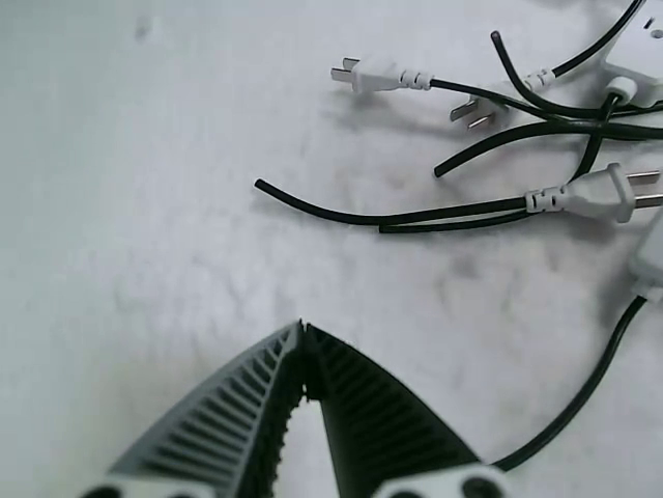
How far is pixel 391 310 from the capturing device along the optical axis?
20.0cm

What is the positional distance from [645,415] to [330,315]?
121 mm

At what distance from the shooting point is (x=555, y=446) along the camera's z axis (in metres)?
0.165

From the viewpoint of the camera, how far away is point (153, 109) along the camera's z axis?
287mm

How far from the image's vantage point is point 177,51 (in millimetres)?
305

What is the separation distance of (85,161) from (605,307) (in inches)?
11.14

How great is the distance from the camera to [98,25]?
339 mm

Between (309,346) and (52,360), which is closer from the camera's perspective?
(309,346)

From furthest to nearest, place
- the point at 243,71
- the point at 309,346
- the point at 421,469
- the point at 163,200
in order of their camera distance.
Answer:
the point at 243,71, the point at 163,200, the point at 309,346, the point at 421,469

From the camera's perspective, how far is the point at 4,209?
0.923 ft

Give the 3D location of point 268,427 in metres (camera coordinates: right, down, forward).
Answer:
(-0.012, 0.034, 0.090)

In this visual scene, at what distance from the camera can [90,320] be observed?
234mm

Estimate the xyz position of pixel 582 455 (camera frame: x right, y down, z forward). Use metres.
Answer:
(0.087, 0.071, 0.162)

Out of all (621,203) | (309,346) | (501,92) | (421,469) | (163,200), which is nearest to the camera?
(421,469)

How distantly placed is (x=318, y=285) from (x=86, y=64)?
24.2 cm

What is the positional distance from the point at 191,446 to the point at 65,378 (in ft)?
0.569

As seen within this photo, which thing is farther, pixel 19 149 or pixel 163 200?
pixel 19 149

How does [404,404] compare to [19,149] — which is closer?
[404,404]

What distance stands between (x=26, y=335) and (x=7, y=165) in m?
0.124

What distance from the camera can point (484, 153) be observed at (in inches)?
8.72

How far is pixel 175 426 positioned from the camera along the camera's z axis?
89mm

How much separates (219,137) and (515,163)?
15.8 cm

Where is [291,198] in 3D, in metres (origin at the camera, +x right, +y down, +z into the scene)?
(-0.020, -0.026, 0.233)
